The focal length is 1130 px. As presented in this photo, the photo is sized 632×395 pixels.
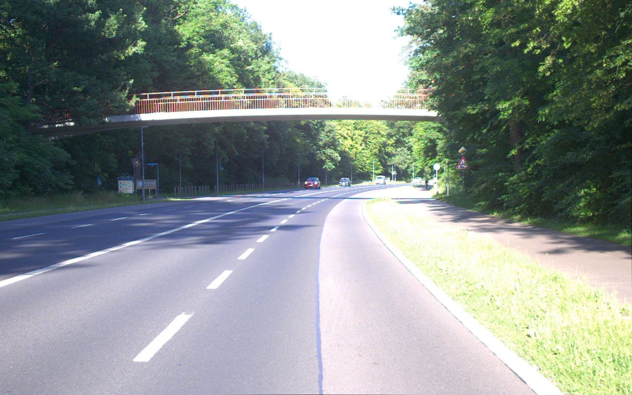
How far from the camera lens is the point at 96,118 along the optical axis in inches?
2814

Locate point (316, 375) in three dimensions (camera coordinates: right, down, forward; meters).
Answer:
(0.02, 1.36, 8.51)

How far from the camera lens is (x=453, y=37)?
45.1 metres

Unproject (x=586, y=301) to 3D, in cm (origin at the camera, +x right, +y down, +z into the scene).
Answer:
(315, 124, 1304)

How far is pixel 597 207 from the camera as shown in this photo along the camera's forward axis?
32.2 metres

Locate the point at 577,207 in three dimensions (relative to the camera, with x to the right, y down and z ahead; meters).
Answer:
(7.70, 0.40, 32.97)

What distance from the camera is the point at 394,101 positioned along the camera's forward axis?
7181cm

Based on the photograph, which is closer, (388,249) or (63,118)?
(388,249)

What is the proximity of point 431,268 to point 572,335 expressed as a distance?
26.9 ft

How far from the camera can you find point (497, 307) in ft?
42.7

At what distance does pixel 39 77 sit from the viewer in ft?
219

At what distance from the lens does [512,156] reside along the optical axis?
43088 mm

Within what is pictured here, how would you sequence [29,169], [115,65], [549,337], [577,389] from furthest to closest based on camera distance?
[115,65], [29,169], [549,337], [577,389]

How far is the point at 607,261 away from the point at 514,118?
18074mm

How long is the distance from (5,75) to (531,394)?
5012 centimetres

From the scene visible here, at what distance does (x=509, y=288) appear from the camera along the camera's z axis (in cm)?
1447

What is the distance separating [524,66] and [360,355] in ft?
83.9

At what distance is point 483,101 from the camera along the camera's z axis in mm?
42466

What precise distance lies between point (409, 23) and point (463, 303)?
108ft

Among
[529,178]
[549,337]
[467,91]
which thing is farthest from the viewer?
[467,91]

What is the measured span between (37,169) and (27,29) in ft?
35.7

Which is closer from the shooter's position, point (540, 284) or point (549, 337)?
point (549, 337)

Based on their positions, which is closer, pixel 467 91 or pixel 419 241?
pixel 419 241
